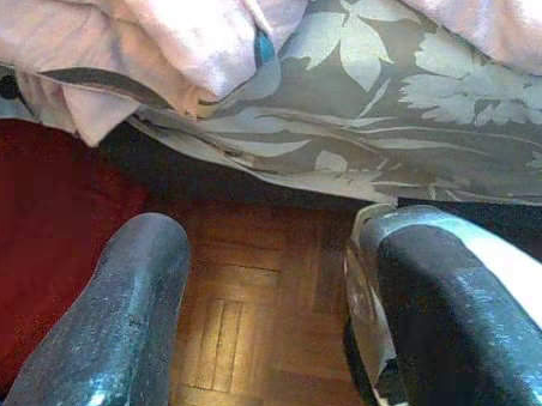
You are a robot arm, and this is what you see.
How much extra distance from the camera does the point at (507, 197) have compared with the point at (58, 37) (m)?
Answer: 0.187 meters
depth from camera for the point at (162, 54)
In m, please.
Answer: 0.287 meters
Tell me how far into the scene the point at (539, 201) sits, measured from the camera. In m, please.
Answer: 0.473 meters
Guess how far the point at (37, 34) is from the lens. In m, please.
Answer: 0.280 meters
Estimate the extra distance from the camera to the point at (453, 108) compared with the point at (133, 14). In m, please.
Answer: 0.072 meters
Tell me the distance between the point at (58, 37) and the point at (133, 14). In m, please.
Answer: 0.051 meters
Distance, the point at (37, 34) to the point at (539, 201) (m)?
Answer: 0.451 meters
